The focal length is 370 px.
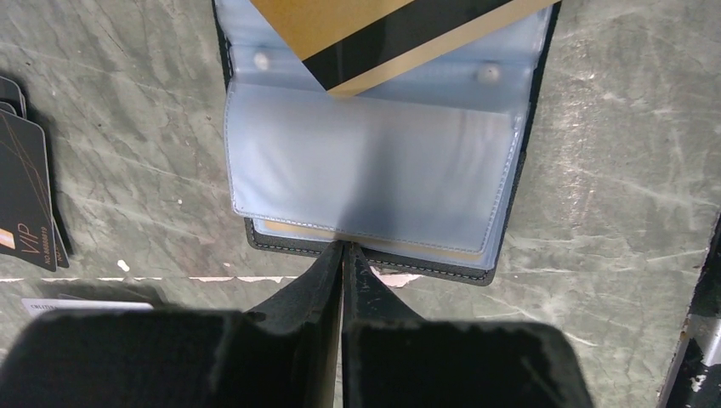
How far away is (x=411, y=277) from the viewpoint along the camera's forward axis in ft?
0.52

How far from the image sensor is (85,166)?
0.16m

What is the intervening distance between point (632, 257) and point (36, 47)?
0.24 metres

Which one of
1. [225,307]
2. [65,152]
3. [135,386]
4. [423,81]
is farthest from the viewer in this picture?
[225,307]

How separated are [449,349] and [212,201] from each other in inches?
5.78

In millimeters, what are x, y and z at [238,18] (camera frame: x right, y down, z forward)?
(-38, -59, 115)

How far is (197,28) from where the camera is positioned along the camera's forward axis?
4.92 inches

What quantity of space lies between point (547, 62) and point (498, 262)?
7.6 cm

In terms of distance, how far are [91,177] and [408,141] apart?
145 millimetres

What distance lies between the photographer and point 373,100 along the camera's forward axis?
11.5 centimetres

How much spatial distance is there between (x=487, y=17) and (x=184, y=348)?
4.11 inches

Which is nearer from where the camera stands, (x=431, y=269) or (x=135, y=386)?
(x=135, y=386)

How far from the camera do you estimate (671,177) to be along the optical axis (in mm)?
120

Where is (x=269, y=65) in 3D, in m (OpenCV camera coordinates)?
(-0.030, -0.046, 0.120)

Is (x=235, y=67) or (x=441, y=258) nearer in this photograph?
(x=235, y=67)

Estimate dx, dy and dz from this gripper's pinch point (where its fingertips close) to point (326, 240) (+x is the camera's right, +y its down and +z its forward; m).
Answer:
(-0.007, -0.004, -0.005)

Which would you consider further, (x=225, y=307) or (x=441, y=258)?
(x=225, y=307)

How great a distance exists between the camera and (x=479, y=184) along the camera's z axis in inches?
4.68

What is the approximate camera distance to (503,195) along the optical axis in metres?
0.12

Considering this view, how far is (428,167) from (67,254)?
19.6 cm

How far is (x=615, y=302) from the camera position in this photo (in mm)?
147

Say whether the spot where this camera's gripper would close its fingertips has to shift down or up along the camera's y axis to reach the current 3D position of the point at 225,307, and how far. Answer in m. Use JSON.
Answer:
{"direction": "down", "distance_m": 0.035}

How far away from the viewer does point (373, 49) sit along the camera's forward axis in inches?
4.11

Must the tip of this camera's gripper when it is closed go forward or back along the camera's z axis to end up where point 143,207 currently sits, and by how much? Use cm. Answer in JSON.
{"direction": "forward", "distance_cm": 1.9}

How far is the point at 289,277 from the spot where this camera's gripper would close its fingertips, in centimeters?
3.9

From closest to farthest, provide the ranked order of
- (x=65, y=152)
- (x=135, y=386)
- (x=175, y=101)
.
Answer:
(x=135, y=386), (x=175, y=101), (x=65, y=152)

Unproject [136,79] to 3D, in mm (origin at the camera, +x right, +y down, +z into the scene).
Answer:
(-85, -48, 138)
